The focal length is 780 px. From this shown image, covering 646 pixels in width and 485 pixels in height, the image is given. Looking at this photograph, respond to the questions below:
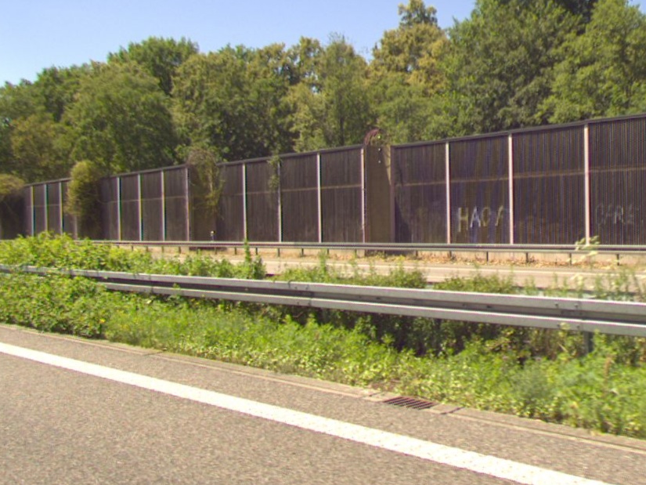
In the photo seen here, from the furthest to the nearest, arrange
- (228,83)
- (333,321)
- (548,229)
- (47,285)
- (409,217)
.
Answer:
(228,83) > (409,217) > (548,229) > (47,285) > (333,321)

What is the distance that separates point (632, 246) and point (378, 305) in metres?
21.0

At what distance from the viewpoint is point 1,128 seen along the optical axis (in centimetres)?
8378

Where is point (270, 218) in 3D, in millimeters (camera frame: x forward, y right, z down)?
(45466, -2809, -1337)

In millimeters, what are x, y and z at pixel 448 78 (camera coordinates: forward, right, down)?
(50601, 8239, -10503)

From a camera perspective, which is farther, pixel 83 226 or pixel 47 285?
pixel 83 226

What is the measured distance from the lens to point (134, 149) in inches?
2720

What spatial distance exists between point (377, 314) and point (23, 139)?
234 feet

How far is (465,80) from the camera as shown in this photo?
5044 cm

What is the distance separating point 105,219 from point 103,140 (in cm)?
582

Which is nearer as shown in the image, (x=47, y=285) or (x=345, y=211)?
(x=47, y=285)

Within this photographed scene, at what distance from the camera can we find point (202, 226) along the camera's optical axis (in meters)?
51.5

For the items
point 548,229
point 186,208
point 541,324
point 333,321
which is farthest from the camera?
point 186,208

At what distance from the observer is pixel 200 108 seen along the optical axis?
82214mm

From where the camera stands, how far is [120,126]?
62.6 m

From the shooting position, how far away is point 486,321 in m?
7.91

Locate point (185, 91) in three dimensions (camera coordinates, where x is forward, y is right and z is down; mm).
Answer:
(82906, -13563, -15054)

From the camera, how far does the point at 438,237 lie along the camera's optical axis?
3607 cm

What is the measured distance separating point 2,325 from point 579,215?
70.4ft

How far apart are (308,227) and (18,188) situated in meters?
42.1

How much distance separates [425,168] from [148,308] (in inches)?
1029

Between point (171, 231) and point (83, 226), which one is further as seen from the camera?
point (83, 226)

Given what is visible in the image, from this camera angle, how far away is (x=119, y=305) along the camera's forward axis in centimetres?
1253
